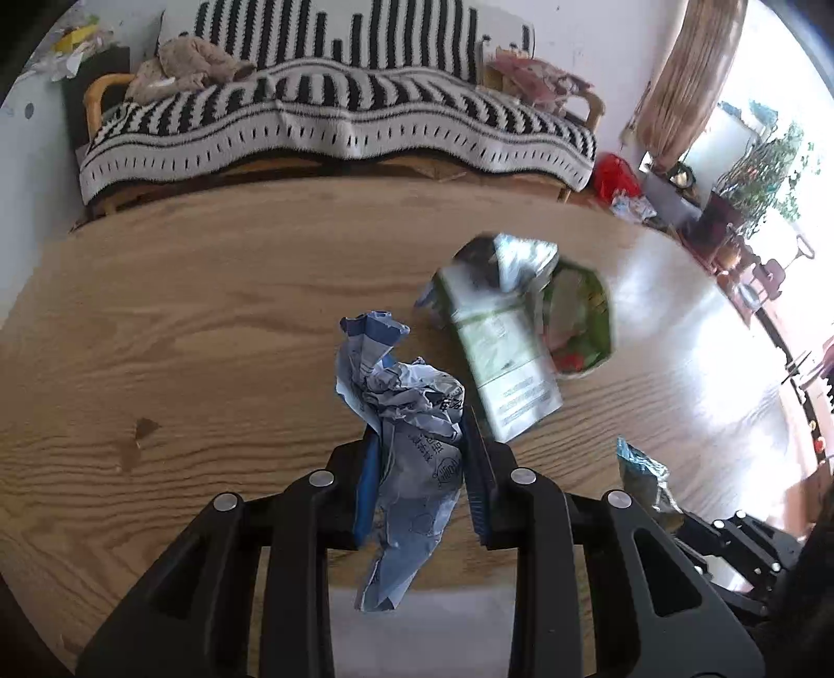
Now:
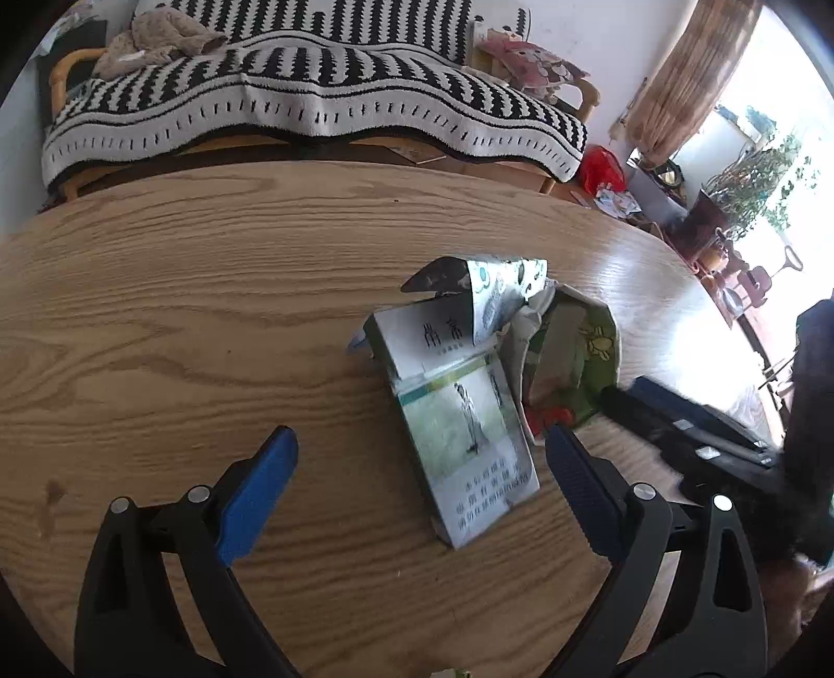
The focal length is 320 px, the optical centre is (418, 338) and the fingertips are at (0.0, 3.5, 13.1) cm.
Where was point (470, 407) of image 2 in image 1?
[505, 335]
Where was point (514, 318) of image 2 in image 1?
[530, 283]
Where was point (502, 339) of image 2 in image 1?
[524, 296]
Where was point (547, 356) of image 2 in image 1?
[558, 310]
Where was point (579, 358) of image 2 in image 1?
[582, 311]
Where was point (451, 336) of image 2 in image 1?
[488, 286]
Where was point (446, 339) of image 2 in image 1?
[485, 288]
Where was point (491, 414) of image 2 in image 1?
[520, 343]
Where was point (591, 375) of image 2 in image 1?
[593, 327]
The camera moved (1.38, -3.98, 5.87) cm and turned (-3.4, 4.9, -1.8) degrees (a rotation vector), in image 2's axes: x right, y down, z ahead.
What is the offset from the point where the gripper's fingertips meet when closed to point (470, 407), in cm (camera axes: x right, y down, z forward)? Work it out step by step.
In image 1: (505, 335)
Lens distortion: small
With the camera's turn undone = (505, 335) rotated by (3.4, -4.9, 1.8) degrees = (477, 318)
Disparity in y = 318 - 407 = -89 px
Pixels from centre = 318 - 338 = -20 px
Depth = (focal length * move down - pixels from centre * move ahead) / disparity = (320 * (-3.98) - (-20) * 5.87) / (-89) = (-1273.6 - (-117.4)) / (-89) = -1156.2 / (-89) = 13.0 cm
Right of the camera = (x - centre x) * depth / focal length = (470 - 418) * 13.0 / 320 = 2.1 cm
Down from the camera = (y - centre y) * depth / focal length = (407 - 338) * 13.0 / 320 = 2.8 cm
From the fingertips = (right, down, depth) - fingertips = (2.1, 2.8, 13.0) - (0.0, 3.5, 13.1) = (2.1, -0.7, -0.1) cm
Would closing now pinch that exact spot? maybe
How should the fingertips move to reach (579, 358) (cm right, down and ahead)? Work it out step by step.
In image 1: (582, 311)
Lens distortion: too large to triangulate
Estimated depth ≈ 14.9 cm
Right of the camera ≈ 8.3 cm
Down from the camera ≈ 1.0 cm
From the fingertips = (right, down, depth) - fingertips = (8.3, 1.0, 14.9) - (0.0, 3.5, 13.1) = (8.3, -2.5, 1.8) cm
Would closing now pinch that exact spot? no
